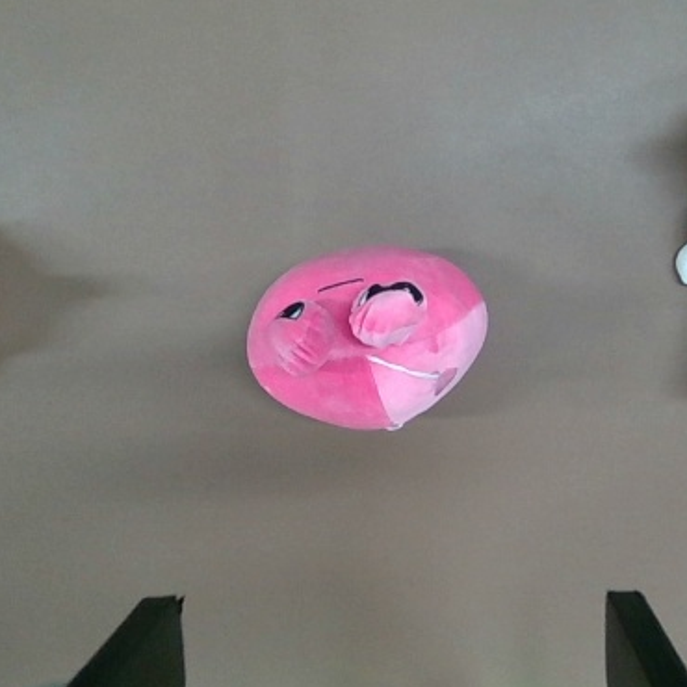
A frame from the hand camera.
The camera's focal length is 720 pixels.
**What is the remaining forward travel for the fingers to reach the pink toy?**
30.7 centimetres forward.

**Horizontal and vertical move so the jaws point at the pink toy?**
Shift it 3.4 centimetres to the left and 2.9 centimetres up.

